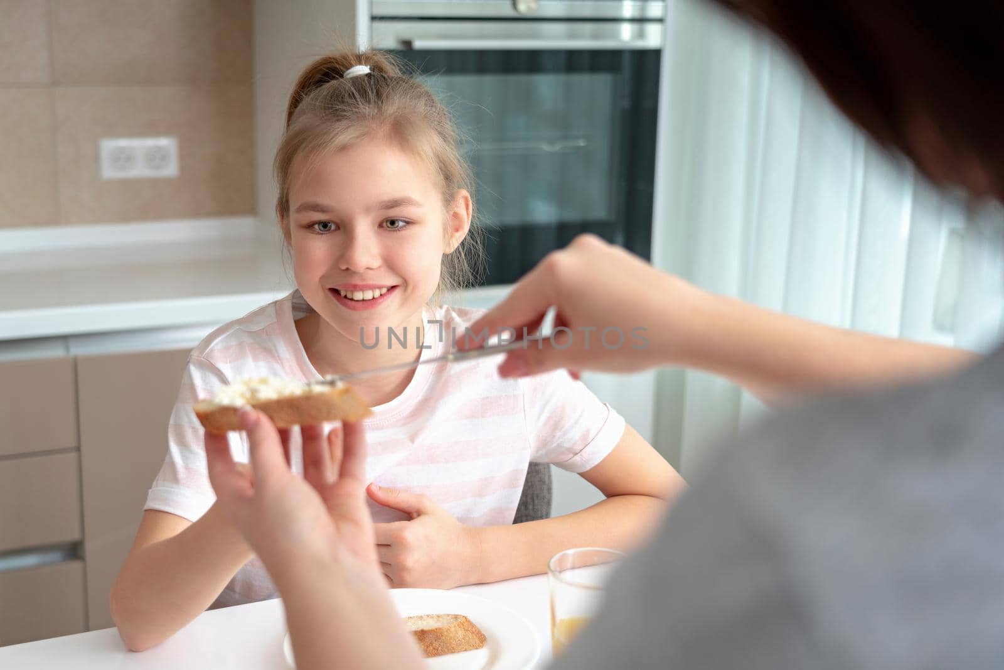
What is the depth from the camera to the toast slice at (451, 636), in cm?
92.8
